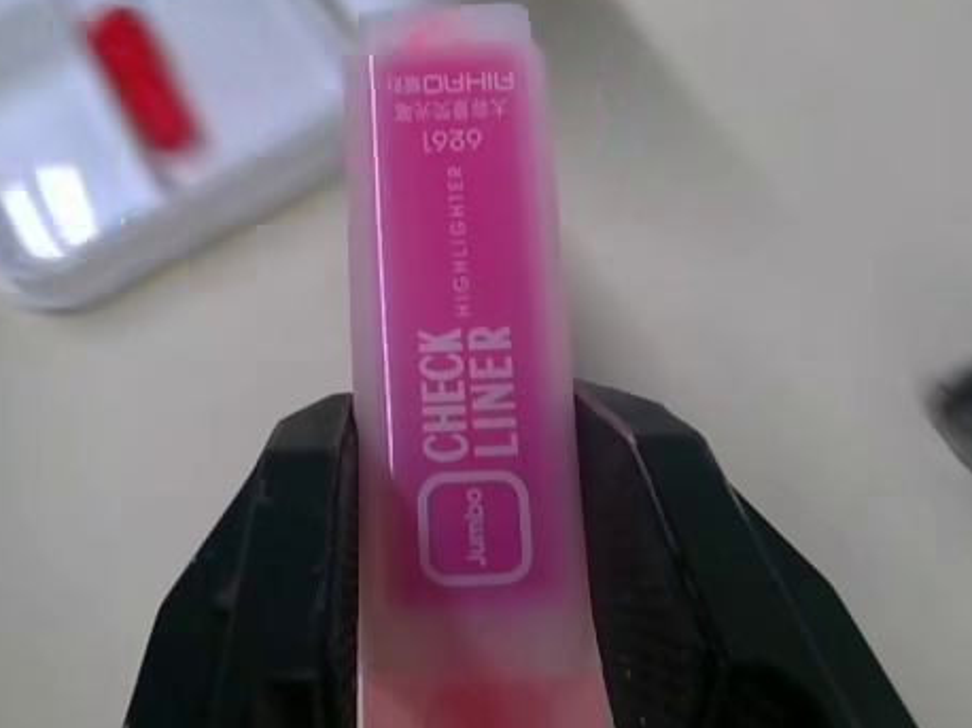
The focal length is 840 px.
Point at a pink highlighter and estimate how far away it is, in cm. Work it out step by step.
Position in the image: (484, 692)
Opposite edges: (359, 427), (571, 419)
Size in pixels = √((571 - 359)² + (427 - 419)²) = 212 px
Actual size ≈ 2.3 cm
Distance = focal length × actual size / size in pixels = 840 × 2.3 / 212 = 9.1 cm
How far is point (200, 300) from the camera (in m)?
0.173
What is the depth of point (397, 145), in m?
0.097
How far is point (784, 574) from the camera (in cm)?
6.4
